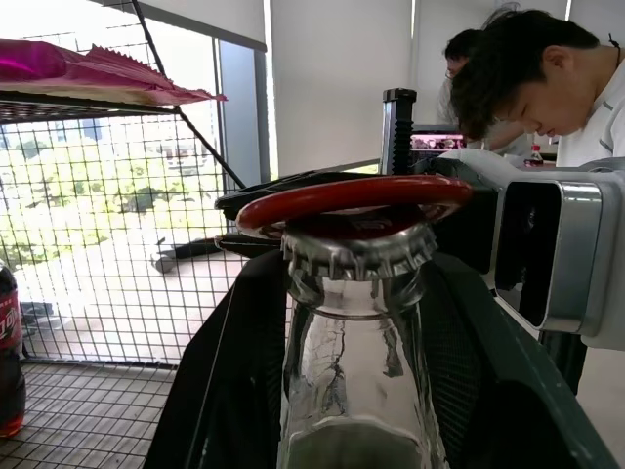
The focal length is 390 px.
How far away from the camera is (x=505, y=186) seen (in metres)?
0.12

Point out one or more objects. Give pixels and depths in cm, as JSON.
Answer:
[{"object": "person", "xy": [546, 78], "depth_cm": 78.1}, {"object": "metal crown cap", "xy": [359, 257], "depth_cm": 7.0}]

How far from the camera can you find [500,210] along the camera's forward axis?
0.12 m

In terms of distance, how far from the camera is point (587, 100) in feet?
2.52

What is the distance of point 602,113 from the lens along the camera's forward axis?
74.1cm

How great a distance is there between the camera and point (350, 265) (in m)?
0.07

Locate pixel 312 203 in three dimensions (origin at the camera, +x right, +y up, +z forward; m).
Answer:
(0.000, 0.006, 0.070)

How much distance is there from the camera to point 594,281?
9.2 cm

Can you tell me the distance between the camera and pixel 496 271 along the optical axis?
12.3 cm

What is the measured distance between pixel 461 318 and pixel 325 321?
2.7 cm

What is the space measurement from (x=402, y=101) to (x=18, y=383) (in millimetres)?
295

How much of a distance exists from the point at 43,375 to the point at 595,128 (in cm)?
94.8

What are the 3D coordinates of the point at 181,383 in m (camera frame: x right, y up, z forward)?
(-0.022, -0.024, 0.063)

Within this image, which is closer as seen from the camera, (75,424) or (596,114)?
(75,424)

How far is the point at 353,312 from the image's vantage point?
0.08m

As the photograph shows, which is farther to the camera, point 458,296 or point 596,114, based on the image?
point 596,114

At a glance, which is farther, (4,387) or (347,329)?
(4,387)
